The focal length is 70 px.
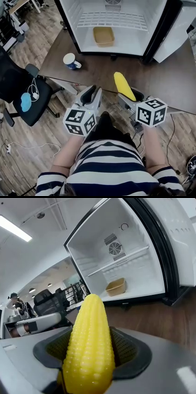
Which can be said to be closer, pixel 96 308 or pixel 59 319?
pixel 96 308

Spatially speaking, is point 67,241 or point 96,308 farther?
point 67,241

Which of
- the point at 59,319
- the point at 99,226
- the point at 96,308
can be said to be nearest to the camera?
the point at 96,308

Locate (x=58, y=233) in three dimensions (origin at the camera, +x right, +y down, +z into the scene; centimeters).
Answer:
(-169.9, -267.9, 209.4)

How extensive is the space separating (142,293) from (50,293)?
46.46 inches

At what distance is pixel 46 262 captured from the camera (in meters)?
2.538

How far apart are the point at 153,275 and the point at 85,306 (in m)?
0.477

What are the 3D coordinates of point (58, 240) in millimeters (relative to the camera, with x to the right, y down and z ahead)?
(-1723, -2419, 2246)

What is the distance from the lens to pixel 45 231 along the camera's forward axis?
1.779 meters

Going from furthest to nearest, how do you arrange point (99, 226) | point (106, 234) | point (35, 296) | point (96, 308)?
1. point (35, 296)
2. point (106, 234)
3. point (99, 226)
4. point (96, 308)

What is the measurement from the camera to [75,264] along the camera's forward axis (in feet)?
1.315

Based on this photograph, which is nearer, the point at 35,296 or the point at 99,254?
the point at 99,254

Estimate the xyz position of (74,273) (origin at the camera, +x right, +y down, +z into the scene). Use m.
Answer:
(-1.421, -1.396, 4.010)

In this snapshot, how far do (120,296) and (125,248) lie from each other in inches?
12.50

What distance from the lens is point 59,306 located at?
1.060 m

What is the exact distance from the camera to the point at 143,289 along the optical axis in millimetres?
315

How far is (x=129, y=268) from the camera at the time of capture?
0.447m

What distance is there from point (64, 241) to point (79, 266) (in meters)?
3.259

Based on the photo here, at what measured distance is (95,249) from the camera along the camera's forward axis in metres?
0.497

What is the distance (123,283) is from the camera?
370mm

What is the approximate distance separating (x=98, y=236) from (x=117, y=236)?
139 mm

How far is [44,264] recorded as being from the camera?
8.302 ft

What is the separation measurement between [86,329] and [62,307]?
1.168 m
